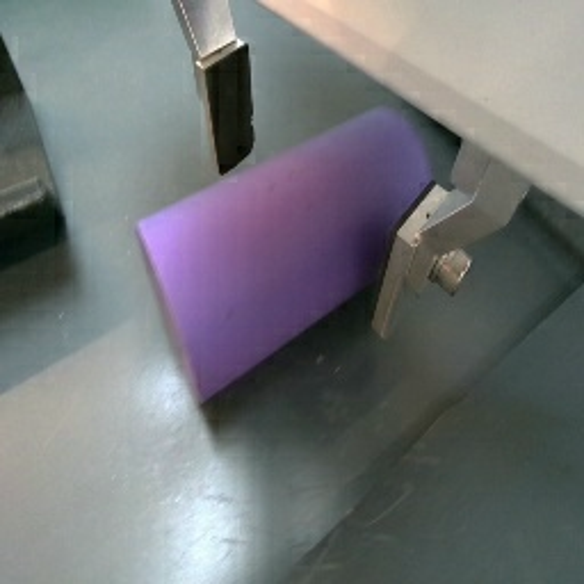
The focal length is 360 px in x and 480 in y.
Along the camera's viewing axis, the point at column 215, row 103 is 6 inches out.
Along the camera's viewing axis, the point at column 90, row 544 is 4 inches out.
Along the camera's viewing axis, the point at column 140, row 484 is 5 inches out.
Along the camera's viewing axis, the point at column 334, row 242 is 5 inches out.
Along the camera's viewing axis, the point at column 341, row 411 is 5 inches out.
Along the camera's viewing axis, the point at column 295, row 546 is 5 inches out.
